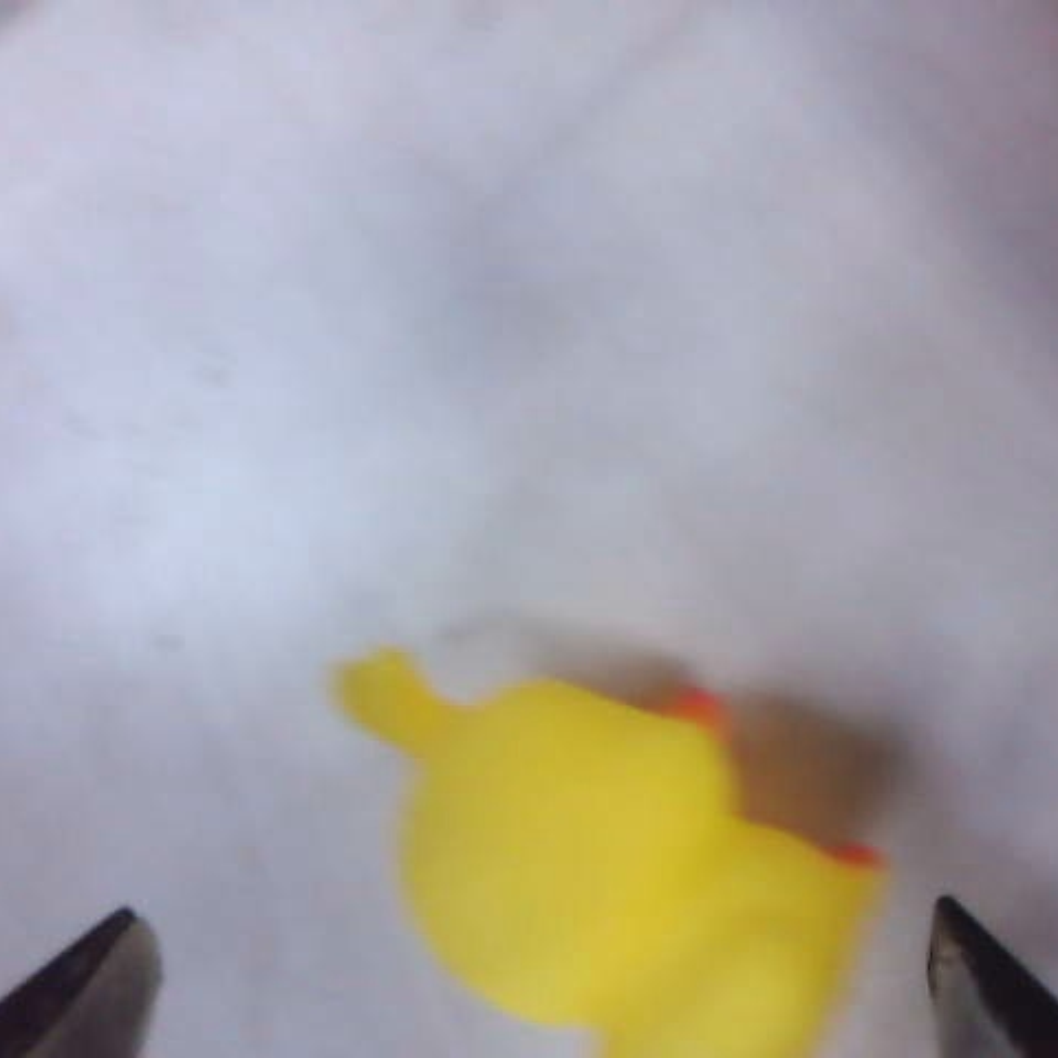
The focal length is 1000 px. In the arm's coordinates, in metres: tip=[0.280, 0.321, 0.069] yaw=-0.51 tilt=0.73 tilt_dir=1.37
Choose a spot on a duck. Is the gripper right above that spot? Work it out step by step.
Duck: pixel (602, 871)
Where the gripper would land: (551, 911)
Offset right in the picture ≈ 0.005 m
Offset up in the picture ≈ 0.004 m
Picture right, in the arm's axes = (cos(yaw), sin(yaw)) = (cos(-0.51), sin(-0.51)) = (0.873, -0.488)
Picture up, in the arm's axes = (-sin(yaw), cos(yaw)) = (0.488, 0.873)
Move = offset right * picture right + offset up * picture up = 0.005 * (0.873, -0.488) + 0.004 * (0.488, 0.873) = (0.006, 0.001) m
Goal = tip + move = (0.280, 0.321) + (0.006, 0.001) = (0.286, 0.322) m
Distance to move = sqrt(0.006^2 + 0.001^2) = 0.006 m
Lined up (within 0.02 m)? 0.006 < 0.02, so yes
